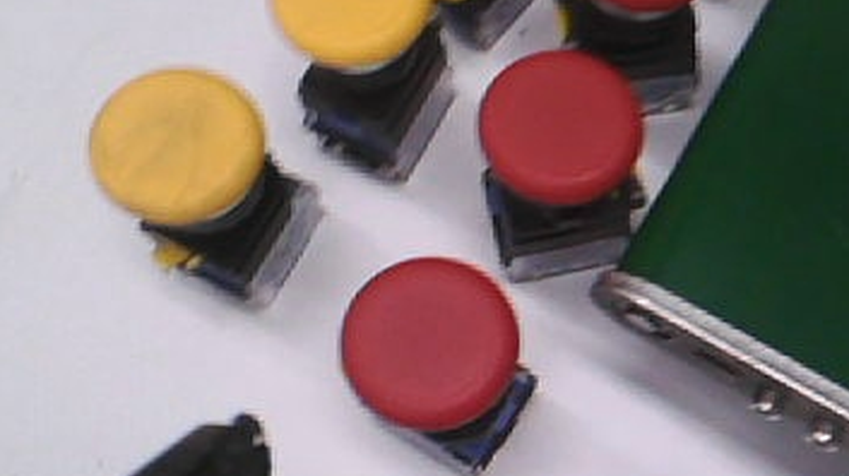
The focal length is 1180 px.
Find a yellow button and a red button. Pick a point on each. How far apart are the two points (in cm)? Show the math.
Yellow button: pixel (176, 138), depth ≈ 26.2 cm
Red button: pixel (429, 335), depth ≈ 24.9 cm
Gap in the image plane ≈ 7.2 cm
Depth gap = 26.2 - 24.9 = 1.3 cm
Distance = sqrt(gap in the image plane^2 + depth gap^2) = sqrt(7.2^2 + 1.3^2) = 7.3 cm
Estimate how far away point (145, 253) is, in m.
0.33
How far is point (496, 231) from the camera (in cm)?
32.0
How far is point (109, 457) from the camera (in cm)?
31.1
